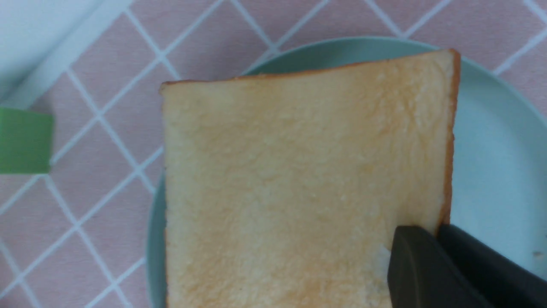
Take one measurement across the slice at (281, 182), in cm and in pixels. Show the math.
Real span ≈ 8.5 cm
Endpoints: (166, 187), (450, 177)
Span in the image = √((450 - 166)² + (187 - 177)²) = 284 px
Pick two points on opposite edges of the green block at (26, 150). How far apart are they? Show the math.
Real span ≈ 3.3 cm
Endpoints: (26, 173), (27, 110)
Span in the image = √((27 - 26)² + (173 - 110)²) = 63 px
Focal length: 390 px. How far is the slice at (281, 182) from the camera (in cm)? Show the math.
Depth = focal length × real span / span in the image = 390 × 8.5 / 284 = 11.7 cm
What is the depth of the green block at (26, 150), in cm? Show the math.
Depth = focal length × real span / span in the image = 390 × 3.3 / 63 = 20.4 cm
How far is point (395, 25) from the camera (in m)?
0.19
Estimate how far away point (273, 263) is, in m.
0.12
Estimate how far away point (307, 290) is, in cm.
11.6
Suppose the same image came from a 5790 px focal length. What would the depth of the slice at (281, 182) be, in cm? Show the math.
Depth = focal length × real span / span in the image = 5790 × 8.5 / 284 = 173.3 cm
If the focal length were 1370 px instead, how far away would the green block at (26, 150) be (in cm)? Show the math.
Depth = focal length × real span / span in the image = 1370 × 3.3 / 63 = 71.8 cm
